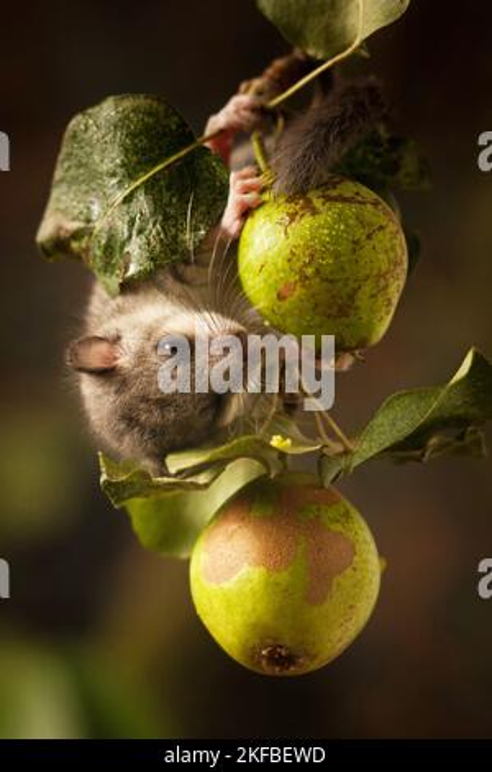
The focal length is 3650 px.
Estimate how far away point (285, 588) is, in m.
1.053
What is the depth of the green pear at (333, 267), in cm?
103.2
